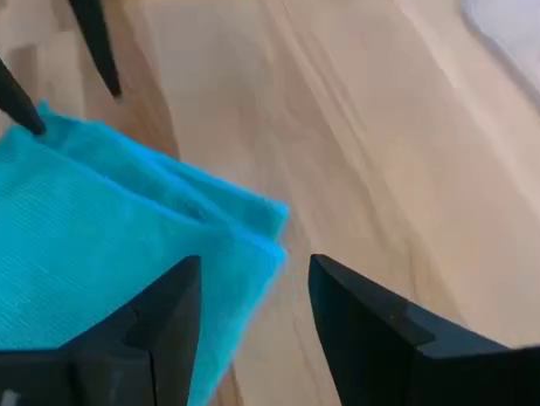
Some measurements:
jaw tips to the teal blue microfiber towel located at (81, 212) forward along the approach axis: 7.1 centimetres
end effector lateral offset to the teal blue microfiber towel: left: 7.7 centimetres
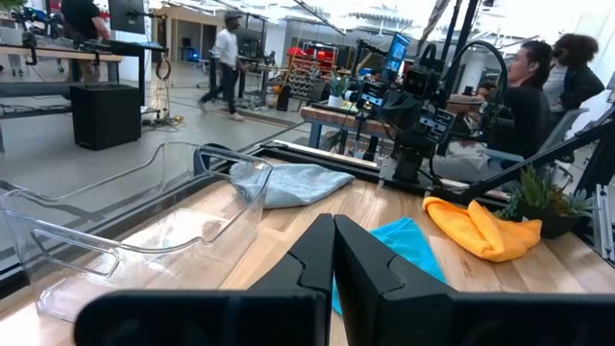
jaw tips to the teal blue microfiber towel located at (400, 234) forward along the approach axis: 34.7 centimetres
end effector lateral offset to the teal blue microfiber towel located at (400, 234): right: 13.5 centimetres
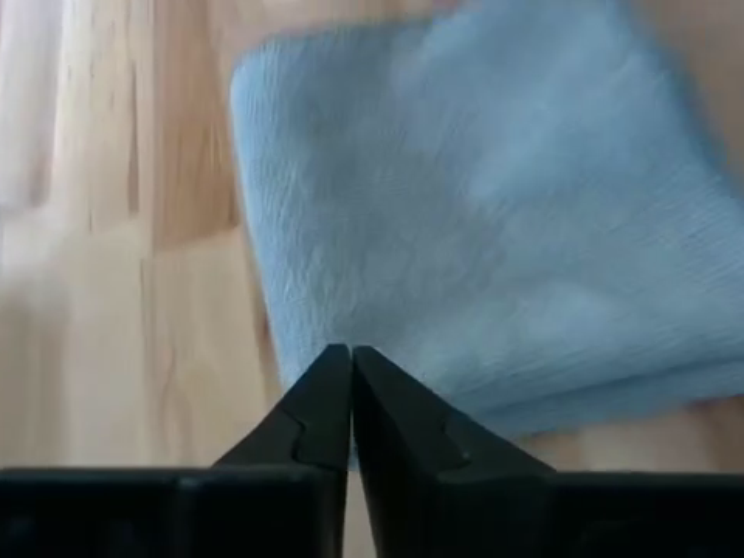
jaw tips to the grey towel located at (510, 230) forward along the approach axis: 5.2 centimetres
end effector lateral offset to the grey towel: right: 5.0 centimetres
